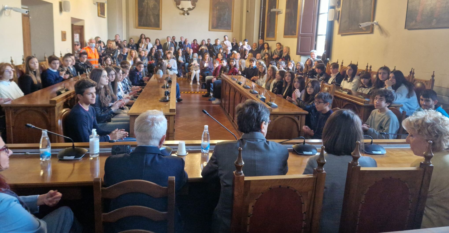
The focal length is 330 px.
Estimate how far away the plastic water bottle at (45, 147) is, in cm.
214.5
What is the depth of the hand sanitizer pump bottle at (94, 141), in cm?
221.5
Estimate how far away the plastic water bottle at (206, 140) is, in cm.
239.1
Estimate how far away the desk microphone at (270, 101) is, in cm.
425.8
